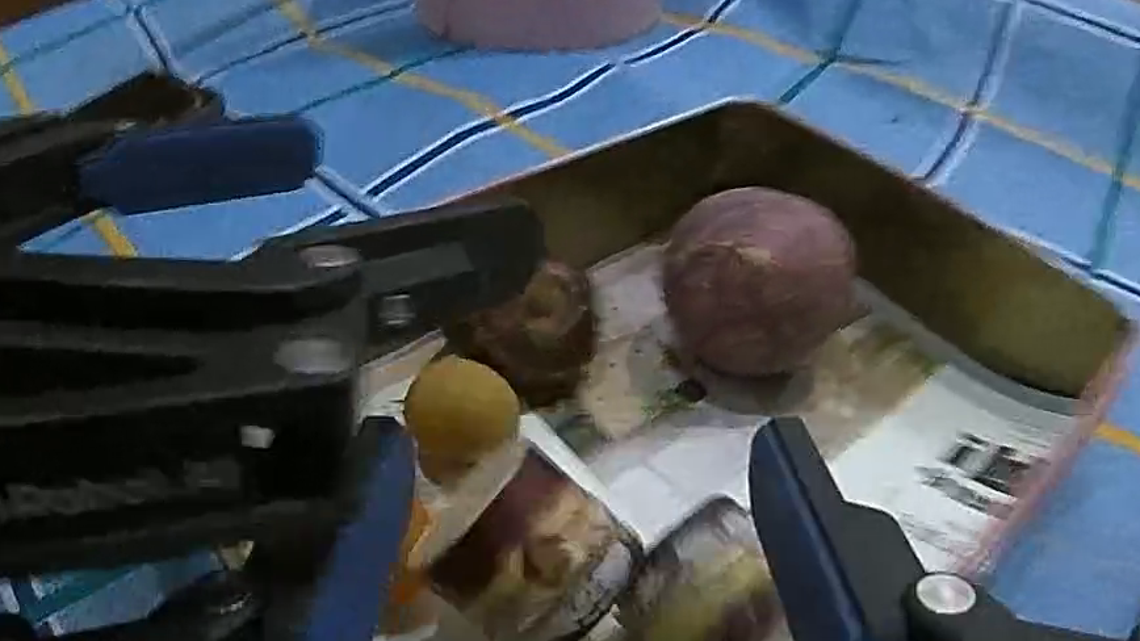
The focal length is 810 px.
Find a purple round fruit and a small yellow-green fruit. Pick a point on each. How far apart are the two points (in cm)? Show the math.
Purple round fruit: pixel (759, 283), depth ≈ 18.9 cm
Small yellow-green fruit: pixel (460, 403), depth ≈ 18.3 cm
Difference in the image plane ≈ 7.6 cm
Depth difference = 18.9 − 18.3 = 0.6 cm
Total distance = √(difference in the image plane² + depth difference²) = √(7.6² + 0.6²) = 7.6 cm
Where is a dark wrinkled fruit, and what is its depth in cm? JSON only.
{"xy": [536, 329], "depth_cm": 20.2}
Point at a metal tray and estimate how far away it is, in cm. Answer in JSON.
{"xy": [989, 263], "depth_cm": 20.4}
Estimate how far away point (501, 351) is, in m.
0.198
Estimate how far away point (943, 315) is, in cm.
22.5
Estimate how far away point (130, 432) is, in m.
0.066
